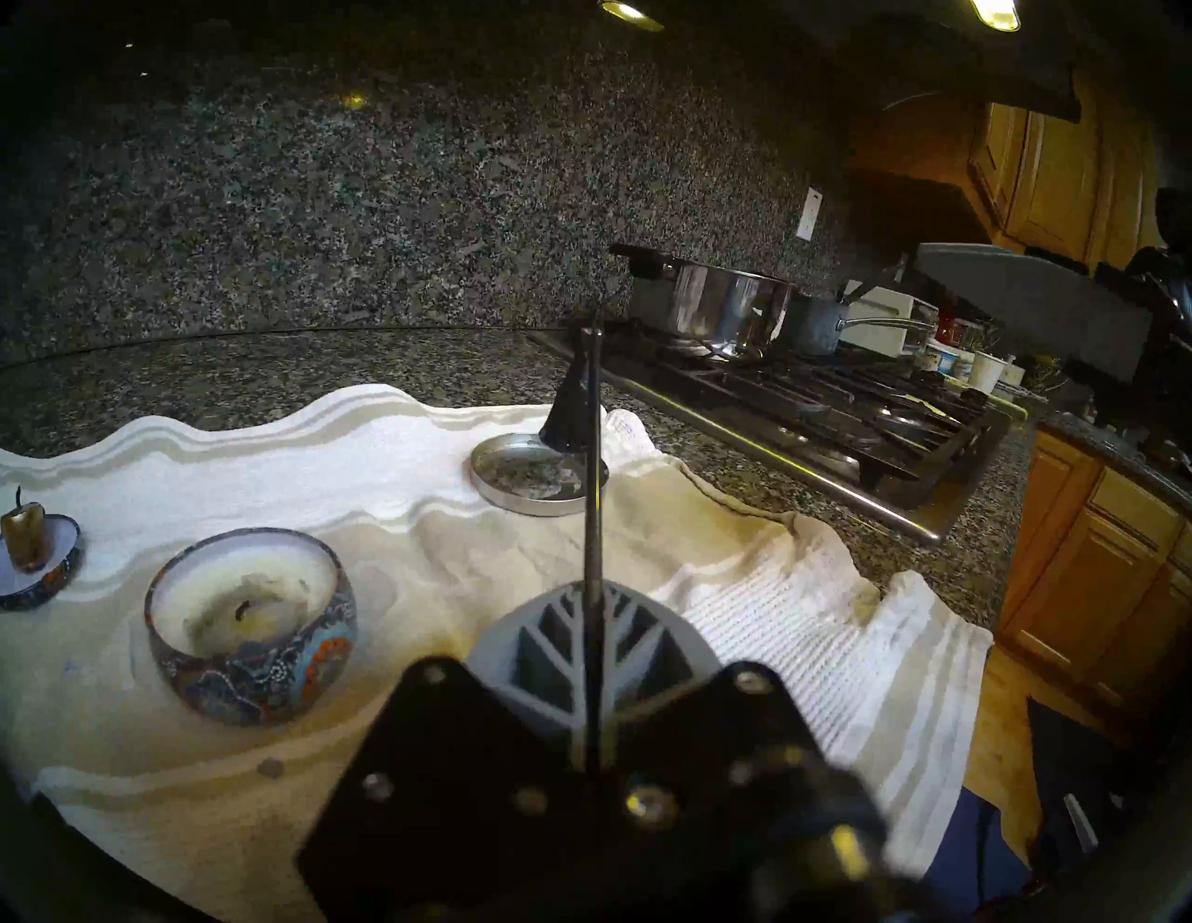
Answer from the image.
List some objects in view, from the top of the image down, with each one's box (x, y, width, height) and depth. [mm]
1. stainless steel pot: [610, 244, 187, 117]; 508 mm
2. metal saucepan: [779, 277, 156, 79]; 732 mm
3. gas cooktop: [602, 322, 408, 222]; 407 mm
4. white cup: [969, 352, 38, 42]; 976 mm
5. striped cloth towel: [0, 385, 992, 538]; 86 mm
6. round metal lid: [470, 434, 116, 82]; 266 mm

